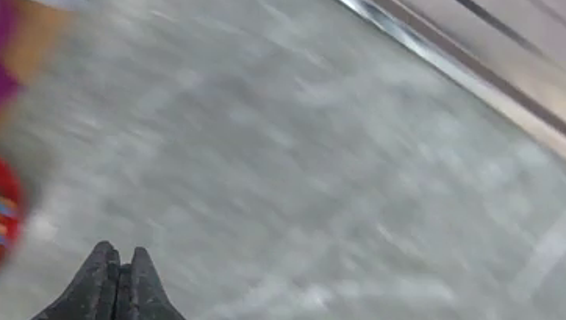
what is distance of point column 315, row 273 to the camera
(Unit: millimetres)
457 millimetres
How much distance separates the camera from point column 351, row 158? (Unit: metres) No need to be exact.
0.44 metres
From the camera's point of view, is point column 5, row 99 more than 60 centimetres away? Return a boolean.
False
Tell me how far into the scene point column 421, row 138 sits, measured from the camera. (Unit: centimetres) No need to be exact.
45 centimetres
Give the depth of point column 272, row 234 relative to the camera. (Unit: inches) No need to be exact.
18 inches
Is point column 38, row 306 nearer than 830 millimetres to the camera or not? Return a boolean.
True
